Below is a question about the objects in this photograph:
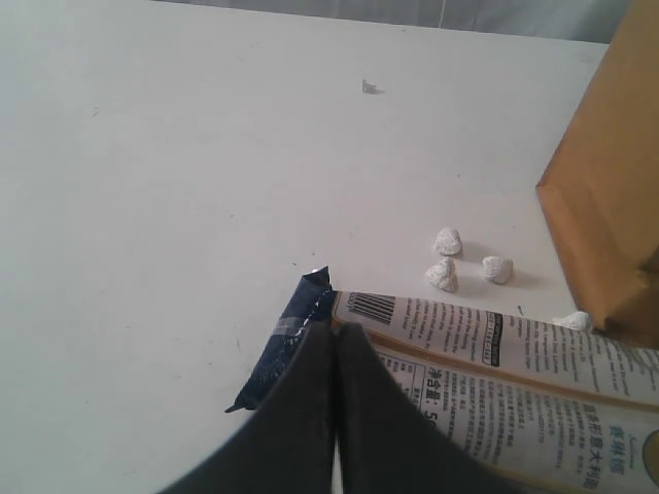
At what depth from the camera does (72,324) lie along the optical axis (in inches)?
10.88

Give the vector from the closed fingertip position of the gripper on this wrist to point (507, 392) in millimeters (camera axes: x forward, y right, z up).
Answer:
(109, 78, -43)

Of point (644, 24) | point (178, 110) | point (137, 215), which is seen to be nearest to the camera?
point (644, 24)

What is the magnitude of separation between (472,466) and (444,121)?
44.7cm

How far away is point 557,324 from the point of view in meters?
0.289

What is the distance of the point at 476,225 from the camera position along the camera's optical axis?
363mm

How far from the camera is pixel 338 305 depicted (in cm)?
24.7

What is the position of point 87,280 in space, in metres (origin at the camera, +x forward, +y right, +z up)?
(0.300, -0.142, -0.033)

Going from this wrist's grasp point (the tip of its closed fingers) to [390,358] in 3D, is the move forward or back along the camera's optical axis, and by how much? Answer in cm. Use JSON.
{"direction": "forward", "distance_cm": 11.9}

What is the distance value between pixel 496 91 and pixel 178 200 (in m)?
0.360

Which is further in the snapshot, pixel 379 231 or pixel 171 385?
pixel 379 231

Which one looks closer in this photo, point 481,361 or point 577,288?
point 481,361

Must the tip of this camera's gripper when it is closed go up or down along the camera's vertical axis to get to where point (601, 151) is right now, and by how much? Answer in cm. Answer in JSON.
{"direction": "up", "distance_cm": 7.5}

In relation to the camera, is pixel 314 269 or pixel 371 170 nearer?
pixel 314 269

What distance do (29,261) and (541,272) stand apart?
31.9cm

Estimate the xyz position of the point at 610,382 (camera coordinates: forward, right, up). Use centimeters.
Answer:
(23.9, 13.1, -7.4)

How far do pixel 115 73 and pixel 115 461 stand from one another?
404 mm

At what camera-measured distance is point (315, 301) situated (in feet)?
0.817

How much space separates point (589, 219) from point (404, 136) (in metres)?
0.187

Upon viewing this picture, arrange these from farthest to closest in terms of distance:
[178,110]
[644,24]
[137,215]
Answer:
[178,110], [137,215], [644,24]

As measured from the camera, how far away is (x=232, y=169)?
398 mm

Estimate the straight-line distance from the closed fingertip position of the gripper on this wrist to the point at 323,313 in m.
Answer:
0.124

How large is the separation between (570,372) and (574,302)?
0.271 ft

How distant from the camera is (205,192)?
0.371 meters

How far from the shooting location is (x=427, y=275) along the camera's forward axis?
31.7 centimetres

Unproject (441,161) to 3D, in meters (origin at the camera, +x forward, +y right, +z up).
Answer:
(0.428, 0.096, 0.054)

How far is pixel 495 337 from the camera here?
0.822 feet
